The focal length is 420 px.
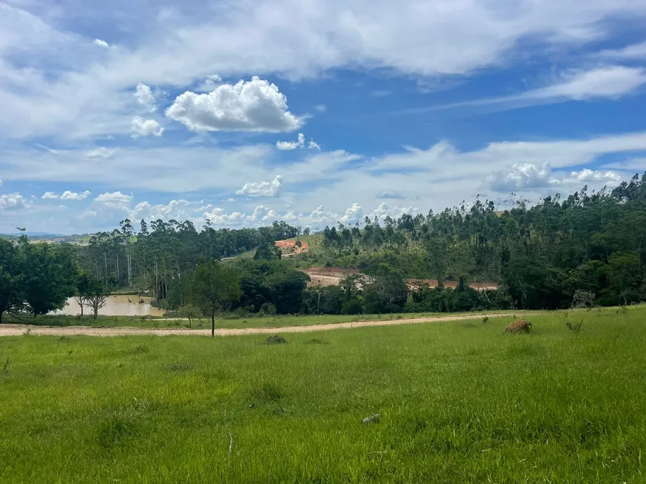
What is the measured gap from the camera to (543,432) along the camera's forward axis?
6.05 metres

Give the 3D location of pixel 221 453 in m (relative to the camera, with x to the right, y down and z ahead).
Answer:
(-1.43, 2.98, 5.87)

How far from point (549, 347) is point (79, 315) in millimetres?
55886

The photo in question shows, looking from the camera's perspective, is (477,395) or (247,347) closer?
(477,395)

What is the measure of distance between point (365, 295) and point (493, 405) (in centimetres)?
5929

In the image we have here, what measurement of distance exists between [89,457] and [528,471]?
634cm

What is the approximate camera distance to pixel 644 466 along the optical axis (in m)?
4.65

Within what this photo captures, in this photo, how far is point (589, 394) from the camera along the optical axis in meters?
7.05

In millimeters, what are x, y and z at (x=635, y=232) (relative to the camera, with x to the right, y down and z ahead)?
(46488, -1382, 62125)

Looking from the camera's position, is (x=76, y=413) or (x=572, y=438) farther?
(x=76, y=413)

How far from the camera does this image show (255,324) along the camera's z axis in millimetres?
45969

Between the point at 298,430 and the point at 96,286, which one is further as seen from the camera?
the point at 96,286

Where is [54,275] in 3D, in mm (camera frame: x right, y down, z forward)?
(-29572, 3640, 45969)

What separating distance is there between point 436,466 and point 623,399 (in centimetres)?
370

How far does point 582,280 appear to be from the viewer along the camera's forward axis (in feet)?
181

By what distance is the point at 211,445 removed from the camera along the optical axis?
637cm

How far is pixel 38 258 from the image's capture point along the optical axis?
4591 centimetres

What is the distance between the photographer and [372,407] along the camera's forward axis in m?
8.11

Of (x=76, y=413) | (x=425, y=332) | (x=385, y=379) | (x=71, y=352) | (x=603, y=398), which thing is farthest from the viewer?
(x=425, y=332)

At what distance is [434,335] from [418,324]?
996cm

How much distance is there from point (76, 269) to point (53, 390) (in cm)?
4956

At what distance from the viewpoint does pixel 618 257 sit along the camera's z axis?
52719 millimetres

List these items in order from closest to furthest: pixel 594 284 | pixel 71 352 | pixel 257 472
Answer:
pixel 257 472
pixel 71 352
pixel 594 284
